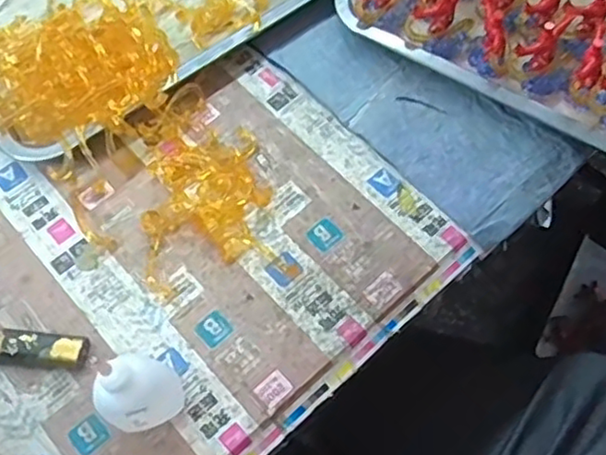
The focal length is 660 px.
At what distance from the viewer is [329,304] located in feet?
1.406

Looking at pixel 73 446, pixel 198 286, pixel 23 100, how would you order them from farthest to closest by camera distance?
pixel 23 100 > pixel 198 286 > pixel 73 446

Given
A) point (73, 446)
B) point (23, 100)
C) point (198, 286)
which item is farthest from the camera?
point (23, 100)

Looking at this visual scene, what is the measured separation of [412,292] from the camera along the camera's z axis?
16.97 inches

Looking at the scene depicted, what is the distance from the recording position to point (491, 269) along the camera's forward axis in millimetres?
1160

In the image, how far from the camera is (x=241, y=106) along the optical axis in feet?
1.651

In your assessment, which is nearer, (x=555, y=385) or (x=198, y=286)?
(x=198, y=286)

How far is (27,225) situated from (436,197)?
0.931 ft

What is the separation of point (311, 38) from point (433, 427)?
0.337 m

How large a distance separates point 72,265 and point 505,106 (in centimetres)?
32.1

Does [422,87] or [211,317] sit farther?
[422,87]

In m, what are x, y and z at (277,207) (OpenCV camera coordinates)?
(-0.017, -0.014, 0.461)

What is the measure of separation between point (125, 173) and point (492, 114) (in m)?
0.269

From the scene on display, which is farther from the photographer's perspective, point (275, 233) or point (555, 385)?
point (555, 385)

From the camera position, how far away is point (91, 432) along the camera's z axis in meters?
0.403

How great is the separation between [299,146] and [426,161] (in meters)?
0.092

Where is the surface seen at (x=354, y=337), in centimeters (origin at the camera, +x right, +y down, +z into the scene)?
(3.3, 7.0, 41.9)

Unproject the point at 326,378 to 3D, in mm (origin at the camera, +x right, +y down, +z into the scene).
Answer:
(16, 95, 415)

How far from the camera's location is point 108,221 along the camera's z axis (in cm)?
46.6

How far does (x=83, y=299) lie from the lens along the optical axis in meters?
0.440

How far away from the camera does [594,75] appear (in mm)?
448

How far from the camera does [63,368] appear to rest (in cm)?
41.7

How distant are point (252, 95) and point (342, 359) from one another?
0.701 ft
